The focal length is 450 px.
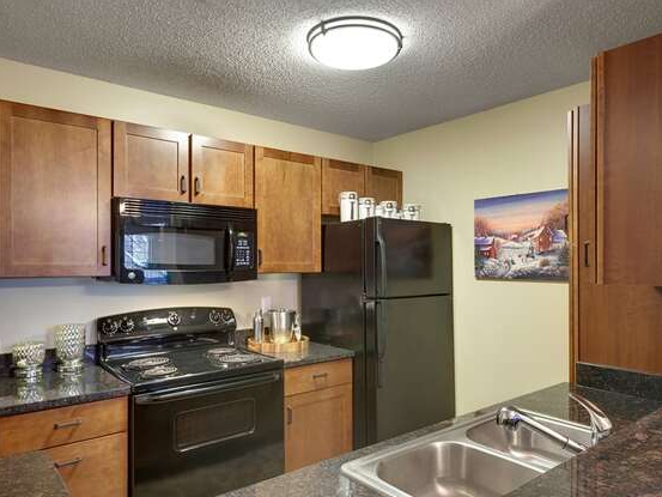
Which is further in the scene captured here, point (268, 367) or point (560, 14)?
point (268, 367)

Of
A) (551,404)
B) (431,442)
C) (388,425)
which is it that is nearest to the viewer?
(431,442)

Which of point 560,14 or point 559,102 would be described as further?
point 559,102

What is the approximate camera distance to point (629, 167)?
1346 mm

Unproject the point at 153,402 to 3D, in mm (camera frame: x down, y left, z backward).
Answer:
(703, 805, -2088)

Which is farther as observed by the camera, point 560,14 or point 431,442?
point 560,14

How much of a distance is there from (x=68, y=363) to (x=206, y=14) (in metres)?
1.80

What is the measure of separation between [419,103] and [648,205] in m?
1.82

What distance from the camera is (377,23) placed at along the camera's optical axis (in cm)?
189

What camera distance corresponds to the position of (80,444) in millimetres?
1927

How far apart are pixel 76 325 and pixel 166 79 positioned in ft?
4.68

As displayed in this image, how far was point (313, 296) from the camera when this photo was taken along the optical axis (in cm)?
323

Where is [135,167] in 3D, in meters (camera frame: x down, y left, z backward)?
(-0.43, 1.03, -2.42)

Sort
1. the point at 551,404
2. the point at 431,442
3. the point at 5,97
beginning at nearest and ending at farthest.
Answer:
1. the point at 431,442
2. the point at 551,404
3. the point at 5,97

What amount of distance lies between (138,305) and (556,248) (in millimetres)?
2506

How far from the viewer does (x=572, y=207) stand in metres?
1.93

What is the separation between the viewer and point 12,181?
2.08 m

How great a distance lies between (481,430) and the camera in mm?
1576

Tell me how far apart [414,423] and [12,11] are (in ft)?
9.80

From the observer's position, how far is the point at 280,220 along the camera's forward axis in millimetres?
2941

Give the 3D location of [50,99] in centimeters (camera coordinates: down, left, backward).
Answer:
(-79, 149, -246)

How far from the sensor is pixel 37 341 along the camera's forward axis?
240cm

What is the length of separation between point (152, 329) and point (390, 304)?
1434mm
